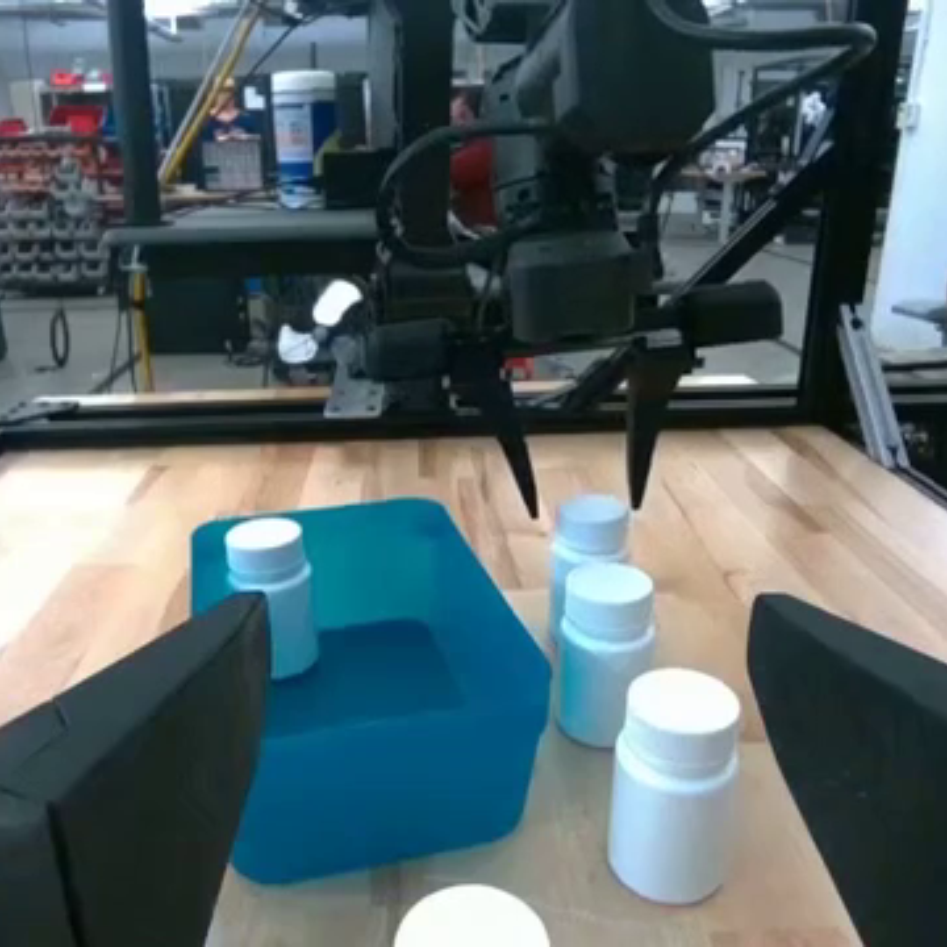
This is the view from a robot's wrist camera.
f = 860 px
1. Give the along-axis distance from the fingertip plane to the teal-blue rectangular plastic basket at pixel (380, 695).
Roughly 10.4in ahead of the tips.
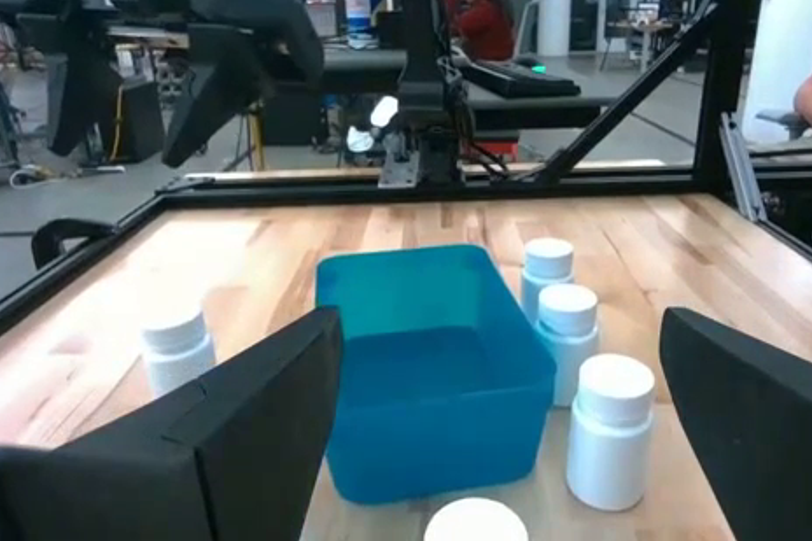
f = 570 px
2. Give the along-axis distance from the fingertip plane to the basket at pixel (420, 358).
Roughly 11.0in ahead of the tips.
